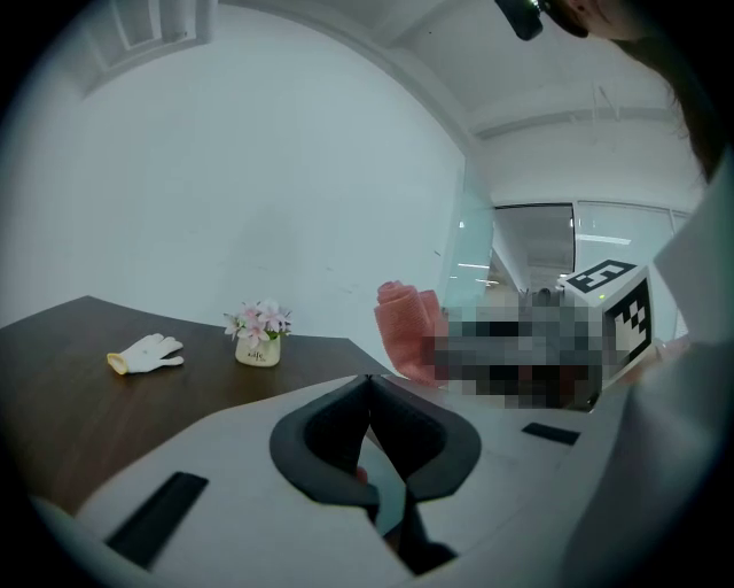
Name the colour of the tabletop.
The tabletop is dark brown.
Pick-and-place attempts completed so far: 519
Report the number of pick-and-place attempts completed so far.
519 attempts
quick check: the spot at column 457, row 225 or the cloth located at column 405, row 324 closer to cam? Answer in a sentence.
Of the spot at column 457, row 225 and the cloth located at column 405, row 324, nearest the camera position is the cloth located at column 405, row 324.
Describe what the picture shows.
A fisheye view from above a gripper shows a dark table with a white glove and a small pot of pink and white flowers, a rolled pink cloth to the right, and a white wall behind.
Quick one: depth of the spot at column 506, row 242? Answer in a sentence.
The depth at the spot at column 506, row 242 is 243.3 cm.
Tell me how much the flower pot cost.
I can't tell the flower pot's price from the photo.
